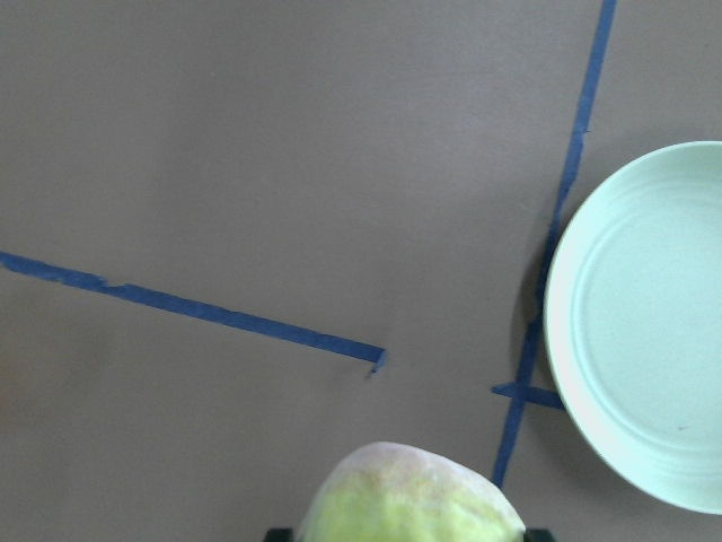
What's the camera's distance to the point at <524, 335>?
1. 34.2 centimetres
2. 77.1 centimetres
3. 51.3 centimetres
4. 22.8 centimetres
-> 1
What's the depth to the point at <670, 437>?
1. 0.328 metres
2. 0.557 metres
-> 1
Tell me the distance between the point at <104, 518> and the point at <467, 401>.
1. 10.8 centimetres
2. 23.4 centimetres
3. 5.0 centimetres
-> 2
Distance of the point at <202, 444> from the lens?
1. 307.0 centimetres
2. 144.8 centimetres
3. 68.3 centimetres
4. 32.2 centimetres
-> 4
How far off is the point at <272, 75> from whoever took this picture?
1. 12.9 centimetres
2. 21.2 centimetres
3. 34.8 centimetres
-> 3
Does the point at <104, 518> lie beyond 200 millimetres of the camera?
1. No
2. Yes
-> 2
